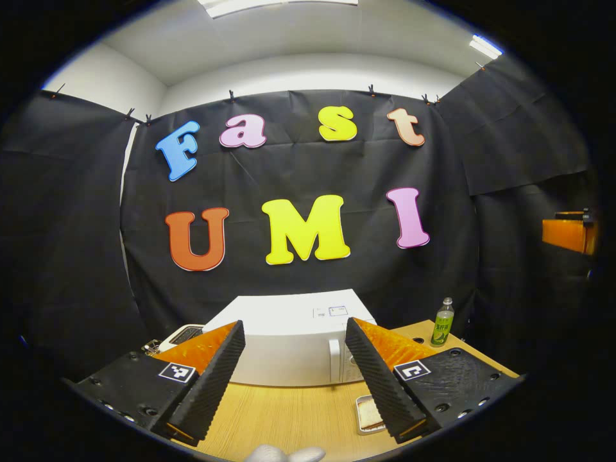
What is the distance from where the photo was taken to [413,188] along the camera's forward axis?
2.654 ft

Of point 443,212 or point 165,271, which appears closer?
point 165,271

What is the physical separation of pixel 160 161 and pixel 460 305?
1.650 metres

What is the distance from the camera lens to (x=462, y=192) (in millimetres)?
771

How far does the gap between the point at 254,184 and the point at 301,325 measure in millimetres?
640

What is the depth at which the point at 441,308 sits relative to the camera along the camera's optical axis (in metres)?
0.489

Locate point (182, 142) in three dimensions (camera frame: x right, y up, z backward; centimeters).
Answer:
(-60.5, 49.9, -77.6)

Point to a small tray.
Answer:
[367, 412]

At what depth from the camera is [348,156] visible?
828mm

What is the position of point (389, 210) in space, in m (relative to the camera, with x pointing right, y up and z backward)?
(0.341, 0.096, -0.803)

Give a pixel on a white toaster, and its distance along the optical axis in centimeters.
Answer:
(179,334), 45.1 centimeters

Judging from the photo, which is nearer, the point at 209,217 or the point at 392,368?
the point at 392,368

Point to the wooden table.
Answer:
(287, 416)

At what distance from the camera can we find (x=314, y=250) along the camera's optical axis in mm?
802

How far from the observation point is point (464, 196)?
76.7cm

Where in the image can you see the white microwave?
(281, 343)

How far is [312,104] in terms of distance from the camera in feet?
2.719

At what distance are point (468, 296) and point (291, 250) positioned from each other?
0.874 m

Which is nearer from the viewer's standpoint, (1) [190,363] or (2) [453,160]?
(1) [190,363]

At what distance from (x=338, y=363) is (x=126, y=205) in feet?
3.651

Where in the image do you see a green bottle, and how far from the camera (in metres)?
[443, 321], 0.461 metres

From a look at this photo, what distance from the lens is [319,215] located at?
80.6 cm
